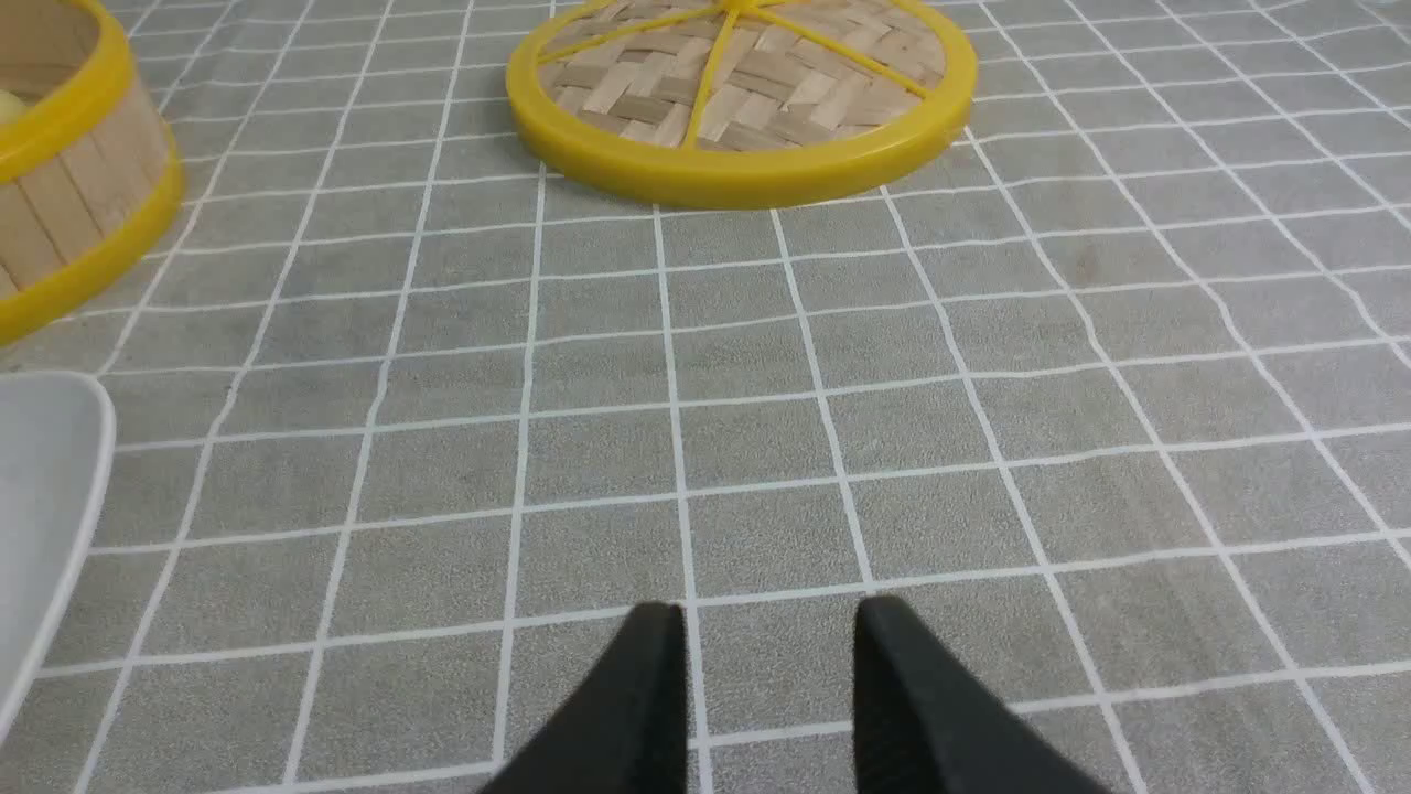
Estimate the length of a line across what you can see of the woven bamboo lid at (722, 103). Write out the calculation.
True size ≈ 20.8 cm
Endpoints: (512, 103), (969, 103)
Size in pixels = 969 - 512 = 457 px
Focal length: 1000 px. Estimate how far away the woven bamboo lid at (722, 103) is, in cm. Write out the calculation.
Depth = focal length × true size / size in pixels = 1000 × 20.8 / 457 = 45.5 cm
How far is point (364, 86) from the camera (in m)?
0.523
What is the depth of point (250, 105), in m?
0.512
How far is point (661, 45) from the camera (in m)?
0.468
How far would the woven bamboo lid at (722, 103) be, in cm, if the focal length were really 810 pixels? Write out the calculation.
Depth = focal length × true size / size in pixels = 810 × 20.8 / 457 = 36.9 cm
